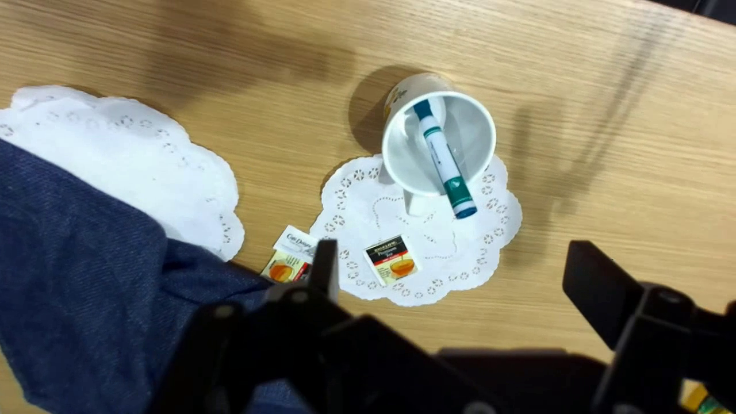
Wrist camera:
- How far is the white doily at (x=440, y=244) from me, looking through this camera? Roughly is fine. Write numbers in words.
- Fifty-one centimetres
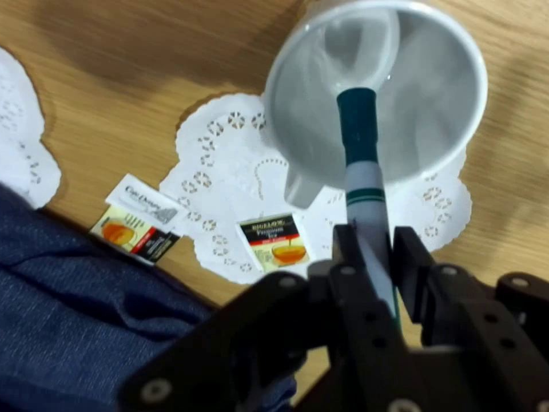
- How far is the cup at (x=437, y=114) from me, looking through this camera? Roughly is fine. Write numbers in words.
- Nineteen centimetres
